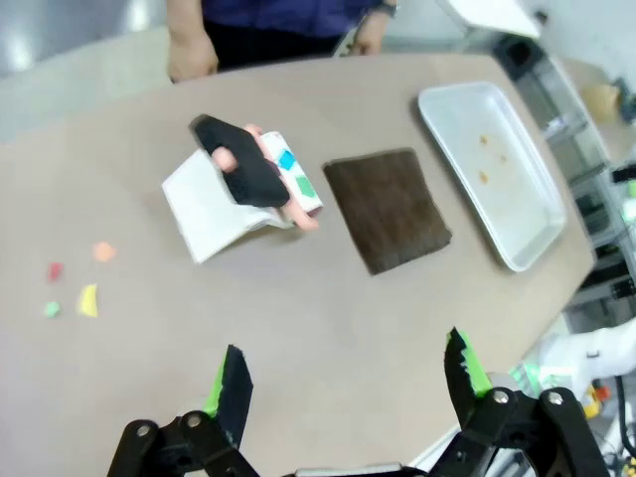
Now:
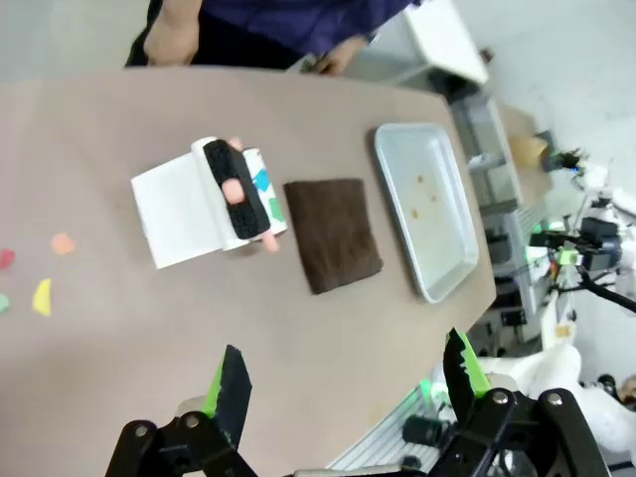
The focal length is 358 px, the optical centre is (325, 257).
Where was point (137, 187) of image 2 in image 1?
[167, 190]
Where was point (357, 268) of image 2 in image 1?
[419, 242]
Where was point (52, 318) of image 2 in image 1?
[98, 320]
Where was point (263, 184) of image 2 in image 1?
[287, 163]
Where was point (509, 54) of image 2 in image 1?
[561, 11]
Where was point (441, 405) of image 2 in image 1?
hidden
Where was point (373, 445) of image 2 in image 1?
hidden
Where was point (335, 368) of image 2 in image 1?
[408, 351]
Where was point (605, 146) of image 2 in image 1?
out of view
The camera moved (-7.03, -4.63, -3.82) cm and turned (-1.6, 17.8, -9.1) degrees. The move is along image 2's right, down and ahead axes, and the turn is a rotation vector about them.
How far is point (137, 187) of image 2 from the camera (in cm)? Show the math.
Same point in image 1: (167, 190)
Lens distortion: too large to triangulate
Depth ~ 34.7 cm
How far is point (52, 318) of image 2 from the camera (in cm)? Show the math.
Same point in image 1: (98, 320)
Lens distortion: too large to triangulate
Depth ~ 27.4 cm
